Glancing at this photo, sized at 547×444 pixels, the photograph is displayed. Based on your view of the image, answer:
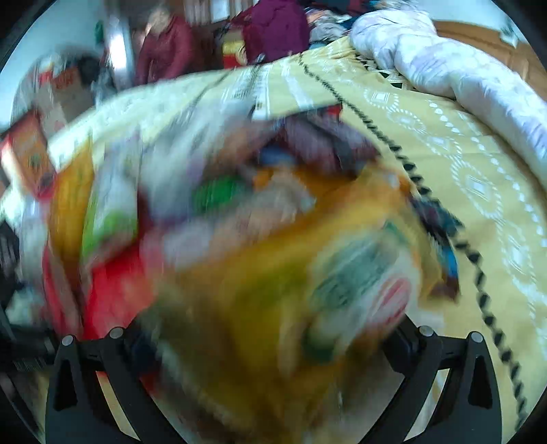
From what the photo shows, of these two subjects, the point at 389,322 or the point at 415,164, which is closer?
the point at 389,322

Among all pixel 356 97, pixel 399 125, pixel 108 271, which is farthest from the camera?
pixel 356 97

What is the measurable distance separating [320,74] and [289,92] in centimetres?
29.6

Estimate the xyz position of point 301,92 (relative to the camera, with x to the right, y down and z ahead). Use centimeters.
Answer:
(6.3, -30.3, 40.0)

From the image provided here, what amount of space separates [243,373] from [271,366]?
12 millimetres

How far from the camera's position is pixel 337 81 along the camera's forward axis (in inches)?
18.56

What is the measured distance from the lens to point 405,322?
70 millimetres

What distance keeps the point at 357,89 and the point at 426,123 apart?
0.715 ft

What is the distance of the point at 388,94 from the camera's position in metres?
0.357

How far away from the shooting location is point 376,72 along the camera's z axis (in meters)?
0.528

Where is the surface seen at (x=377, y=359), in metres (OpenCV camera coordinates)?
(0.056, 0.071, 0.086)

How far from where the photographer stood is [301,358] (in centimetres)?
6.7

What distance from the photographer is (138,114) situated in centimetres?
42.2

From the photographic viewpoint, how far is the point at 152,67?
3.198 feet

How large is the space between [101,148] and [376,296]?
507mm

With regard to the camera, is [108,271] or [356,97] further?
[356,97]

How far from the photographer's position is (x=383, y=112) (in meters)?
0.309
